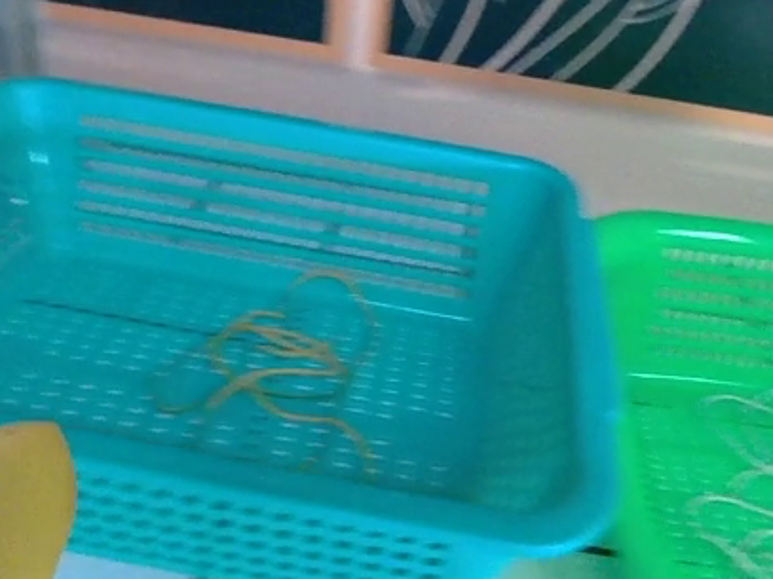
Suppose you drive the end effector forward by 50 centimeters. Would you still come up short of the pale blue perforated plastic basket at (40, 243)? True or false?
False.
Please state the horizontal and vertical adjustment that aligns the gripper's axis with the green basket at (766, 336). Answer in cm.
Right by 19.3 centimeters, then down by 19.9 centimeters.
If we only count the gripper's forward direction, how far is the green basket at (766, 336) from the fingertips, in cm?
28.6 centimeters.
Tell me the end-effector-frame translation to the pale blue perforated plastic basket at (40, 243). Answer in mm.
Left by 244 millimeters, then down by 162 millimeters, then forward by 327 millimeters.
